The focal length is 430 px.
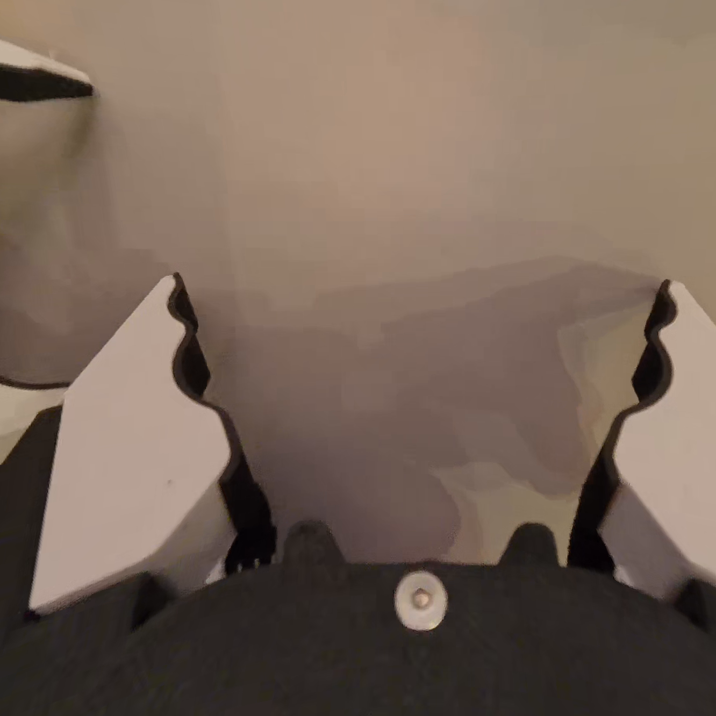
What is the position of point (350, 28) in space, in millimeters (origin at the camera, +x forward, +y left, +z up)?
(147, 2, 122)

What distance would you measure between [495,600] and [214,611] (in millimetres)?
32

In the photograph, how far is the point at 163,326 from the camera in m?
0.106

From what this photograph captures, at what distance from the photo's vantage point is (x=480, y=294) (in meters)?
0.137

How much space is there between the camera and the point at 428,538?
13.9 cm

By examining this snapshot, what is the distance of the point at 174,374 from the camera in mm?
94

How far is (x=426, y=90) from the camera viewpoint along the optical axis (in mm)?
141

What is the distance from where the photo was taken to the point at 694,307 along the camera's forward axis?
95 mm

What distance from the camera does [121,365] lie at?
9.6cm

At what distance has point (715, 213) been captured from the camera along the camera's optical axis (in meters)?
0.122

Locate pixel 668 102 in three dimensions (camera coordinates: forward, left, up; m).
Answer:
(0.125, -0.108, 0.088)

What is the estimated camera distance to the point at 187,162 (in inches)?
6.18

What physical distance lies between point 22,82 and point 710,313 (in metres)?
0.231

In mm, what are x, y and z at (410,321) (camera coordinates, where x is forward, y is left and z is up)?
(141, -19, 13)
